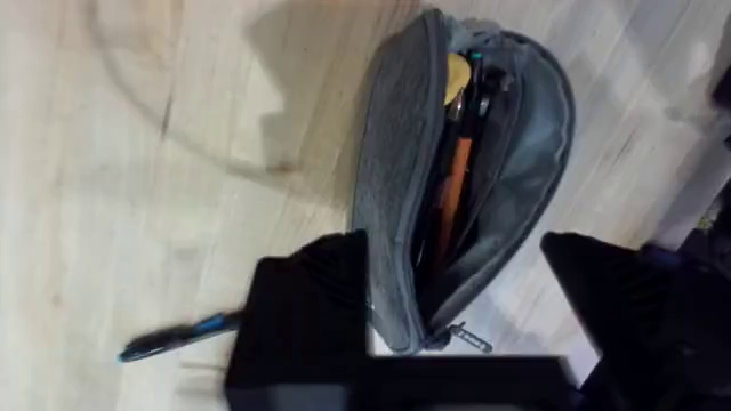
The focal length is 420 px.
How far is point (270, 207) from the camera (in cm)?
31.4
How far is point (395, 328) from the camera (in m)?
0.273
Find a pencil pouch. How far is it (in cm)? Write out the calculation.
Pixel: (417, 304)
Edge pixels: (358, 171), (547, 203)
Size in pixels = √((547 − 358)² + (203 − 171)²) = 192 px
Actual size ≈ 12.3 cm
Depth = focal length × actual size / size in pixels = 420 × 12.3 / 192 = 26.9 cm
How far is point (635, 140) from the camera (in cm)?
33.1
